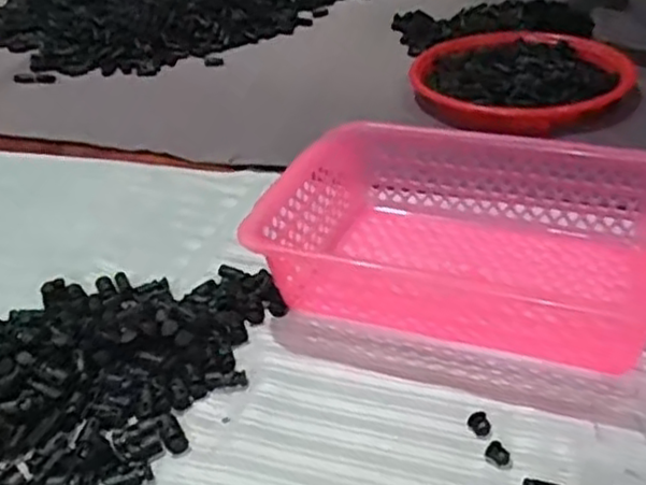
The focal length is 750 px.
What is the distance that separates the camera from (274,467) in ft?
1.479

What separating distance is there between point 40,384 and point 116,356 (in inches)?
2.01

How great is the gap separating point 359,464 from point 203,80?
2.264ft

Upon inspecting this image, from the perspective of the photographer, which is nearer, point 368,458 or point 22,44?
point 368,458

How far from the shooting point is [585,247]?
574 millimetres

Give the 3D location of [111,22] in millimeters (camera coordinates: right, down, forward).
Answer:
(-303, -316, 1080)

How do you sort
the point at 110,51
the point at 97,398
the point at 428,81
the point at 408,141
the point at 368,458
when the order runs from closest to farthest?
the point at 368,458
the point at 97,398
the point at 408,141
the point at 428,81
the point at 110,51

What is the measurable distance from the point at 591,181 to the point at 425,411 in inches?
8.95

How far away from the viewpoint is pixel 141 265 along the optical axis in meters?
0.635

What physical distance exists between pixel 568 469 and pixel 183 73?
2.499ft

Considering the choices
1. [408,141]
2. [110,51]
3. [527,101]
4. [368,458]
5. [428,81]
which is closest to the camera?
[368,458]

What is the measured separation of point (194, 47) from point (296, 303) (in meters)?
0.587

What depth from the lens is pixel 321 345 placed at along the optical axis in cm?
53.4

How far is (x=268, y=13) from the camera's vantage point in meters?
1.089

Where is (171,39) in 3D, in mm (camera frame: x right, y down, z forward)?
(-210, -281, 1041)

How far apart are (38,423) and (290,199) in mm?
243

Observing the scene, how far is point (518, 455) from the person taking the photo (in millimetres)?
433

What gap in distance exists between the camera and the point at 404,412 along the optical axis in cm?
47.4

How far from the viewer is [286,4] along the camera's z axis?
1104 millimetres

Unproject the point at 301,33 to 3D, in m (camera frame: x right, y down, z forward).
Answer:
(-0.030, -0.290, 1.042)

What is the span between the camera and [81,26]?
1.080 m

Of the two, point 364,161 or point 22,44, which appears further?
point 22,44

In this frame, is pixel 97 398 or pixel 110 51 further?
pixel 110 51
